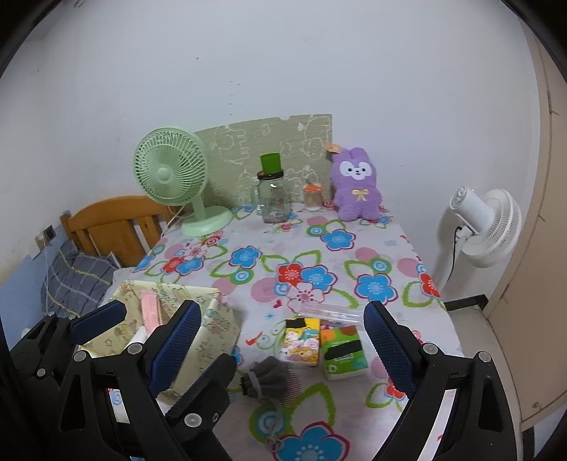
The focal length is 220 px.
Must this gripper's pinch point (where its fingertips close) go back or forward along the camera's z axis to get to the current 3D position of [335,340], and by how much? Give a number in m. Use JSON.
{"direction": "forward", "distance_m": 0.138}

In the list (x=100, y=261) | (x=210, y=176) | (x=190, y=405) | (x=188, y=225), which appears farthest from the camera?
(x=100, y=261)

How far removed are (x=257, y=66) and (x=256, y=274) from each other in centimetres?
58.4

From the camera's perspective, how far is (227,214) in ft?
2.175

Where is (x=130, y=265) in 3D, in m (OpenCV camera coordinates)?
(-0.774, 0.113, 0.926)

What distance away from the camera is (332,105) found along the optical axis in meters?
0.539

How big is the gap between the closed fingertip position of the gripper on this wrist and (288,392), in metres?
0.163

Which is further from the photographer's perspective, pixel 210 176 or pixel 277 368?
pixel 210 176

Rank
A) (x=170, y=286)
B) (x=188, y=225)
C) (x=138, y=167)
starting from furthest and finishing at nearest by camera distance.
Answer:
1. (x=188, y=225)
2. (x=138, y=167)
3. (x=170, y=286)

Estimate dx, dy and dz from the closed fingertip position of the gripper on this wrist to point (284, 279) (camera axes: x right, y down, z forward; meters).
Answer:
(0.005, 0.034, 0.284)

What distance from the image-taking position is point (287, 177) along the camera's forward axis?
0.680 metres

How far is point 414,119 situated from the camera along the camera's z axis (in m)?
0.515

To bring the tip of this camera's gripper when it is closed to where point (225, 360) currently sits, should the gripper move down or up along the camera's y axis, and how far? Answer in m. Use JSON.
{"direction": "down", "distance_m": 0.021}

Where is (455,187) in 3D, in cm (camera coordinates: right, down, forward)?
(65.3, -20.7, 60.9)

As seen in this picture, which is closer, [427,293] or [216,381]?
[216,381]

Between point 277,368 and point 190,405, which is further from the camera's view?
point 277,368

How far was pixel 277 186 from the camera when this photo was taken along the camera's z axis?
55.8 centimetres

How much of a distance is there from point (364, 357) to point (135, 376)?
0.263 metres

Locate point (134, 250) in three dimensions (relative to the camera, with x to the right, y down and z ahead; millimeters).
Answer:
(-706, 36, 880)

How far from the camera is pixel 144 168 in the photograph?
0.451 m

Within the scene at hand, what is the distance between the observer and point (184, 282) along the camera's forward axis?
17.30 inches

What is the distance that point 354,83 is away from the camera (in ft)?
1.600

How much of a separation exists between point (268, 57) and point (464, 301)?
1526mm

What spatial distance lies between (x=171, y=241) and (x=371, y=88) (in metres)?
0.760

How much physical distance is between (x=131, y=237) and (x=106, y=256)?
0.309m

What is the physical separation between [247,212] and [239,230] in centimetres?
10.9

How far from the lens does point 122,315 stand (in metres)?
0.133
